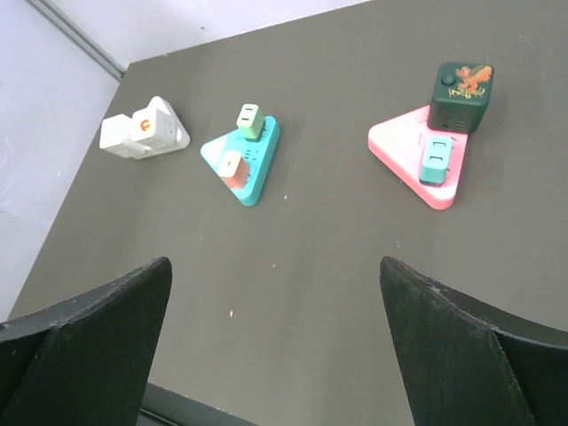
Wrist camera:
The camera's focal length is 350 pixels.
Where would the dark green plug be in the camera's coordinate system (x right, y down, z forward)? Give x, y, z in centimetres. [19.2, -13.9, 37.0]
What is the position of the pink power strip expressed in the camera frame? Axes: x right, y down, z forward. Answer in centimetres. [14.1, -9.3, 43.2]
